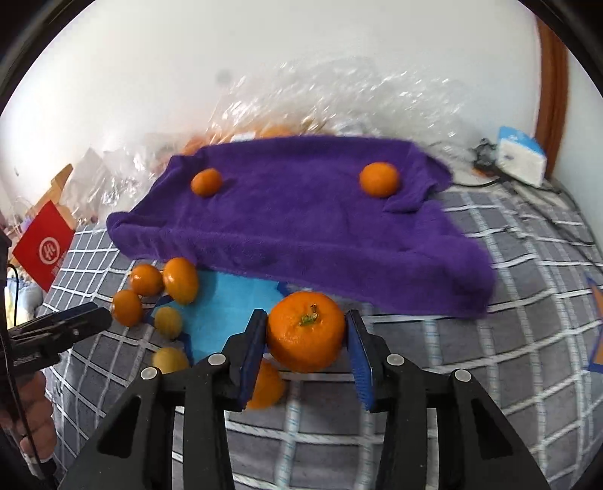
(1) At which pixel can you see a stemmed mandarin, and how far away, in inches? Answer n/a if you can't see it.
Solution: (x=306, y=332), 3.7 in
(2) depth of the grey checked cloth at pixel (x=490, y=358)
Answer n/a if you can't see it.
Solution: Around 4.1 in.
